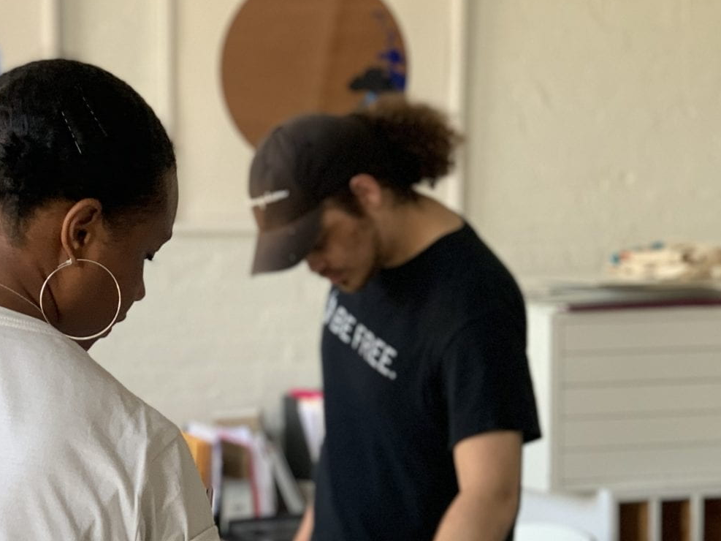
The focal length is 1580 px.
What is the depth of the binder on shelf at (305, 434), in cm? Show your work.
Edge pixels: (302, 388), (302, 480)
Physical size ≈ 23.4 cm
Size in pixels = 480 - 388 = 92 px
Depth = focal length × physical size / size in pixels = 1580 × 23.4 / 92 = 401.9 cm
